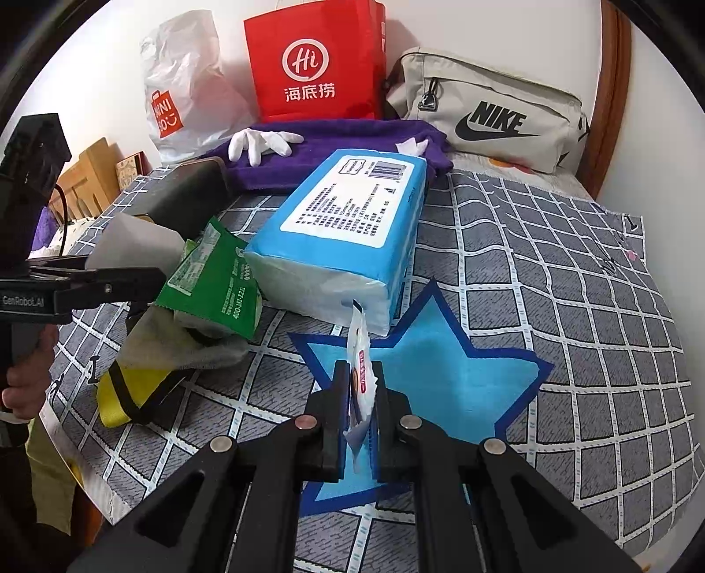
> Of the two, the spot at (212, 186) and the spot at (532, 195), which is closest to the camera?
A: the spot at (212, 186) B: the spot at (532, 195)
A
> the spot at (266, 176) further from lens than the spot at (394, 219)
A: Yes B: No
A
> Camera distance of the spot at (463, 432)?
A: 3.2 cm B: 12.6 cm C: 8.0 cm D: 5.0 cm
B
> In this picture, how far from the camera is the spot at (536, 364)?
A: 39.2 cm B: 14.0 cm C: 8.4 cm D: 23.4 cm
B
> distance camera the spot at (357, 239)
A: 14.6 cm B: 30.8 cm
A
